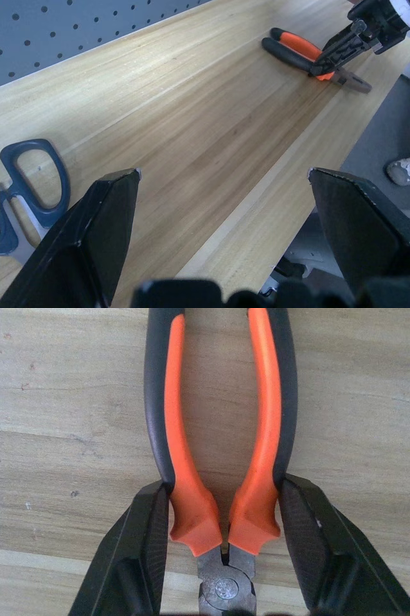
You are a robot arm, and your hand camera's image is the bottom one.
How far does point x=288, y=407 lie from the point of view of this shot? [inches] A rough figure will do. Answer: Roughly 3 in from the viewpoint.
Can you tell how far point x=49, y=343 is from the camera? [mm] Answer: Estimated at 105 mm.
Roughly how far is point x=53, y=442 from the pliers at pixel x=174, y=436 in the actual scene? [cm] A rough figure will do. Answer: ~6 cm
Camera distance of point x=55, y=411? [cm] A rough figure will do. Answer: Point x=55, y=411 sits about 11 cm away.
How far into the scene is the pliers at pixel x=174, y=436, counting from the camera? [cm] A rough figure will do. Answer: The pliers at pixel x=174, y=436 sits about 9 cm away.
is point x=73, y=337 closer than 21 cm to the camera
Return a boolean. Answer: true
